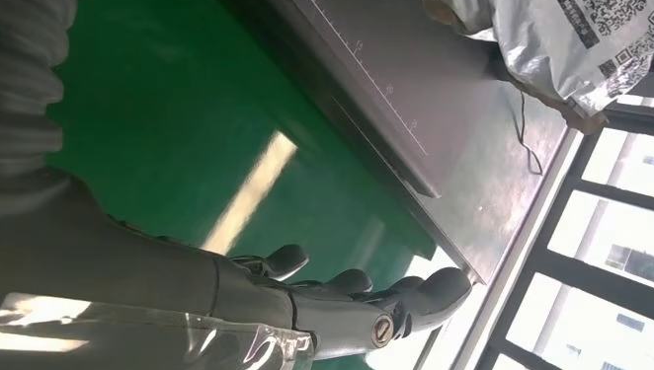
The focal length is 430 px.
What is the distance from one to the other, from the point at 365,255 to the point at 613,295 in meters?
2.974

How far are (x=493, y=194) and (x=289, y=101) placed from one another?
373 millimetres

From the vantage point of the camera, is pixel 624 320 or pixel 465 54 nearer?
pixel 465 54

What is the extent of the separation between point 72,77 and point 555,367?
126.72 inches

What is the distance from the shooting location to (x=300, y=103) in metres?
0.394

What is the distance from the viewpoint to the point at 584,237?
307.3cm

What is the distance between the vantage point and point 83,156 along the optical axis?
287 millimetres

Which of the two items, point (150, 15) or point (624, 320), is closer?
point (150, 15)

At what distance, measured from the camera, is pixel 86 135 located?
28.5 cm

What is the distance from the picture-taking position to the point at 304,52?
0.964 feet

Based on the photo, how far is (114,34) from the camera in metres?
0.279

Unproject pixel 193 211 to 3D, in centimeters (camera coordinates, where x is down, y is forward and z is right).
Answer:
(2.1, 34.9, -10.7)

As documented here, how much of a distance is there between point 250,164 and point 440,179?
0.191m

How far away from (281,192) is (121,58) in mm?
177

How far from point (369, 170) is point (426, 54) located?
15.5 cm

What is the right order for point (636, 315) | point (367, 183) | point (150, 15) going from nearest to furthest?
point (150, 15) < point (367, 183) < point (636, 315)

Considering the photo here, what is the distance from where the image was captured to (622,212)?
9.877 ft

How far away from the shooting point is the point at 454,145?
0.429m

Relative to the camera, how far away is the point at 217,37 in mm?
325

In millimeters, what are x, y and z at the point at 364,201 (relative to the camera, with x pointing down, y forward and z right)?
(19, 490, 44)

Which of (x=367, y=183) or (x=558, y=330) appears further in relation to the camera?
(x=558, y=330)

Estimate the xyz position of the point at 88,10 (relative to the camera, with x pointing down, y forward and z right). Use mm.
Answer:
(-108, 267, -147)

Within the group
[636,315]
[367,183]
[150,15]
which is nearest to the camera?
[150,15]
